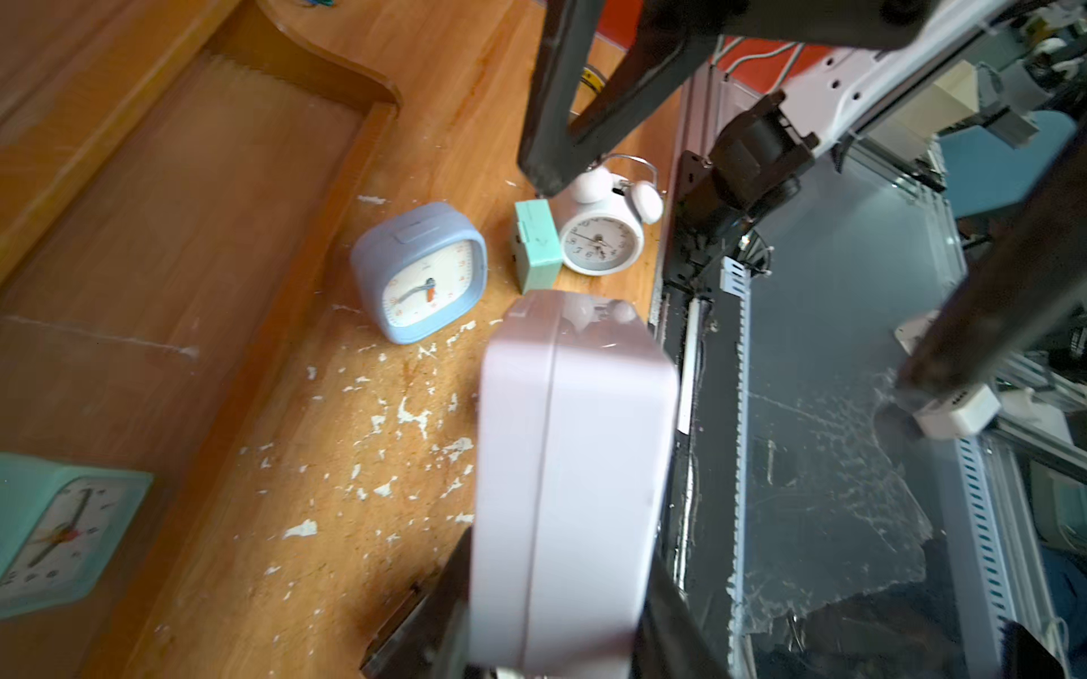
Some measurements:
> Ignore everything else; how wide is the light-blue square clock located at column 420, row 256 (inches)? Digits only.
3.6
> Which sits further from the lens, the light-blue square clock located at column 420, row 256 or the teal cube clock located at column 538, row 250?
teal cube clock
